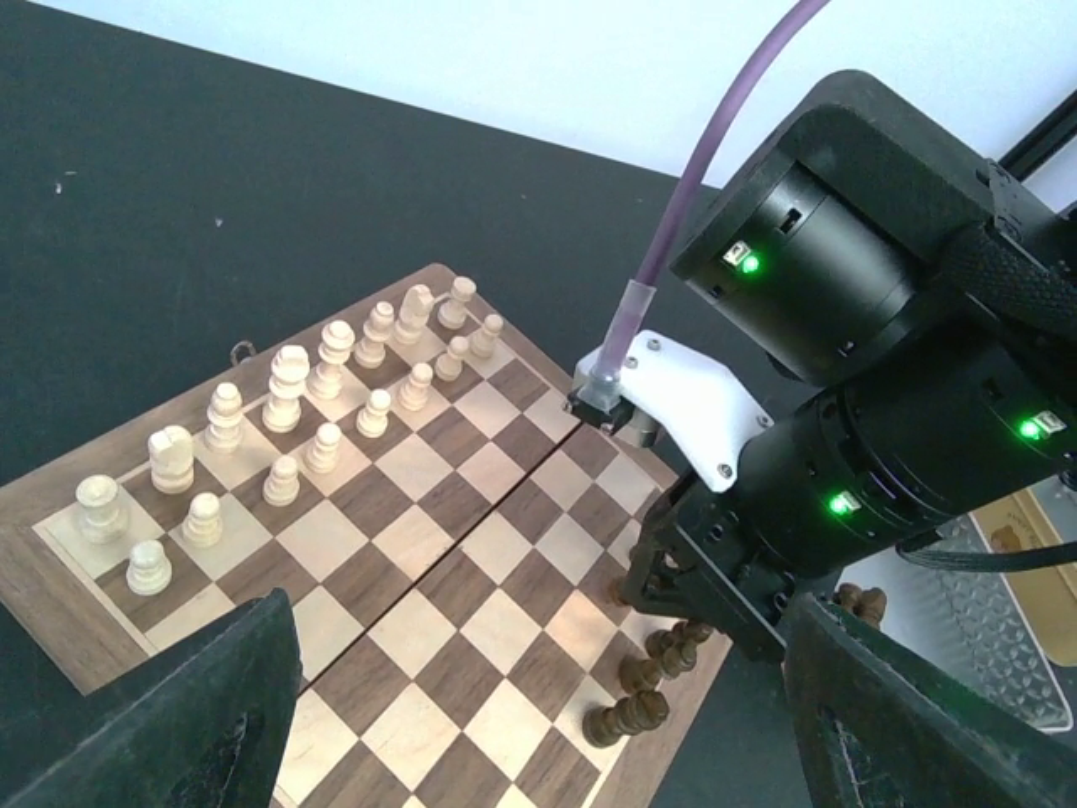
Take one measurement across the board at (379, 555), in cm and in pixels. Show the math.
Real size ~ 26.1 cm
Opposite edges: (201, 390), (610, 769)
Size in pixels = sqrt((610 - 201)**2 + (769 - 390)**2) = 558 px
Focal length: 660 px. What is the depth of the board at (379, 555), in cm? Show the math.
Depth = focal length * real size / size in pixels = 660 * 26.1 / 558 = 30.9 cm
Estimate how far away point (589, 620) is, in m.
0.33
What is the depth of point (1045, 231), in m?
0.17
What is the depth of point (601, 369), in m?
0.25
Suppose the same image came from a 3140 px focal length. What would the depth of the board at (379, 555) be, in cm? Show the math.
Depth = focal length * real size / size in pixels = 3140 * 26.1 / 558 = 146.9 cm
